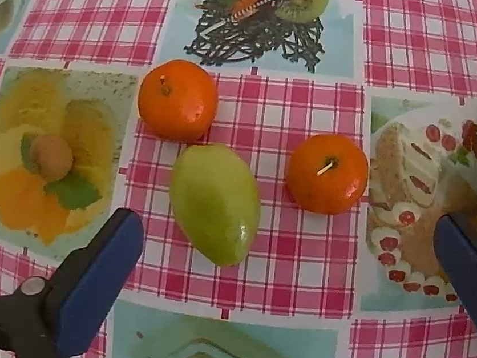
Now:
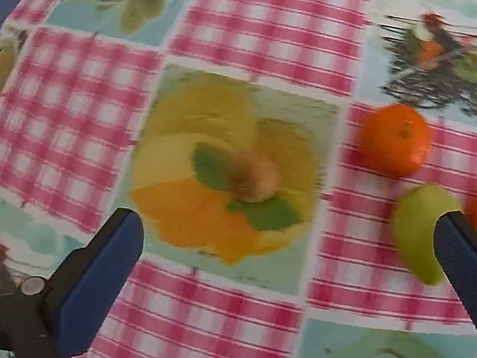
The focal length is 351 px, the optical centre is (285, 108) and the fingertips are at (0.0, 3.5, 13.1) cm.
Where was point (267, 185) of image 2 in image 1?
[56, 165]
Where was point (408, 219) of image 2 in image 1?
[172, 187]
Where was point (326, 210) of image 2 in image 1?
[123, 185]
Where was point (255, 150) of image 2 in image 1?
[62, 132]
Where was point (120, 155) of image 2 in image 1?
out of view
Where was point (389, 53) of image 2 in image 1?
[199, 10]
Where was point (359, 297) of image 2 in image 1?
[161, 278]
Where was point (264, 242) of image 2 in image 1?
[71, 221]
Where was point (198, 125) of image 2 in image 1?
[24, 118]
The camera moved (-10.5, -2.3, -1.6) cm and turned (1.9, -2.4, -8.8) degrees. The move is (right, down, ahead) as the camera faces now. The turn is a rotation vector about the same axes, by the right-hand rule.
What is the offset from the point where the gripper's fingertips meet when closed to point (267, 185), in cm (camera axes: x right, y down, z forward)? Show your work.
Match in image 1: (56, 165)
Lens distortion: too large to triangulate
Estimated depth ≈ 16.9 cm
Right of the camera = (x - centre x) × depth / focal length = (267 - 285) × 16.9 / 351 = -0.9 cm
Down from the camera = (y - centre y) × depth / focal length = (185 - 108) × 16.9 / 351 = 3.7 cm
Offset = (right, down, depth) - fingertips = (-0.9, 3.7, 16.9) - (0.0, 3.5, 13.1) = (-0.9, 0.2, 3.8) cm
Between the fingers? no
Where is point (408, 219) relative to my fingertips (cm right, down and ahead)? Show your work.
Match in image 1: (172, 187)
Lens distortion: large, but it has little effect on this depth
With the camera's turn undone = (172, 187) rotated by (-1.9, 2.4, 8.8) degrees = (176, 181)
Parallax in x = 176 - 408 = -232 px
Pixels from centre = 176 - 285 = -109 px
Depth = (focal length × move right - pixels from centre × move ahead) / parallax = (351 × (-10.5) - (-109) × (-1.6)) / (-232) = (-3685.5 - 174.4) / (-232) = -3859.9 / (-232) = 16.6 cm
Right of the camera ≈ 6.3 cm
Down from the camera ≈ 5.7 cm
Offset = (right, down, depth) - fingertips = (6.3, 5.7, 16.6) - (0.0, 3.5, 13.1) = (6.3, 2.2, 3.5) cm
Between the fingers? no
